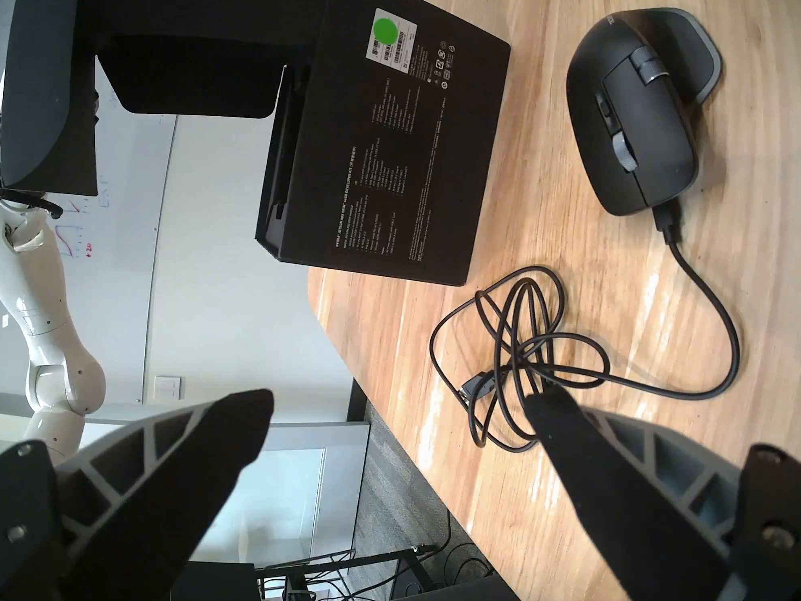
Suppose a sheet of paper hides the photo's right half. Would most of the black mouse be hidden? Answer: Yes.
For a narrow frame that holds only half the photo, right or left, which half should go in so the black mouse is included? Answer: Right.
